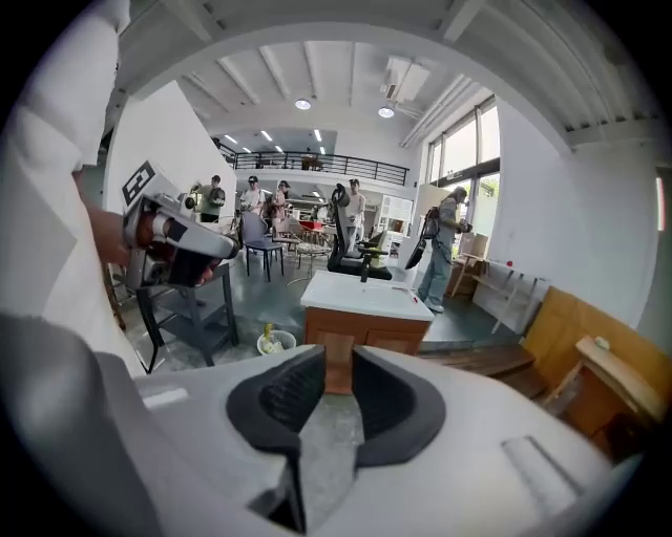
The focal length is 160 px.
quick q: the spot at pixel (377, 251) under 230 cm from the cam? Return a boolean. true
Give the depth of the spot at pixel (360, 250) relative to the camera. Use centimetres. approx. 123.3 cm
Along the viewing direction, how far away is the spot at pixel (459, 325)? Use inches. approx. 57.9 in
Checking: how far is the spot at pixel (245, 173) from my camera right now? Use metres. approx. 5.495 m
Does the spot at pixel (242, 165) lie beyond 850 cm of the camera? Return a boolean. false
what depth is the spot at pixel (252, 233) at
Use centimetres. approx. 194.4 cm
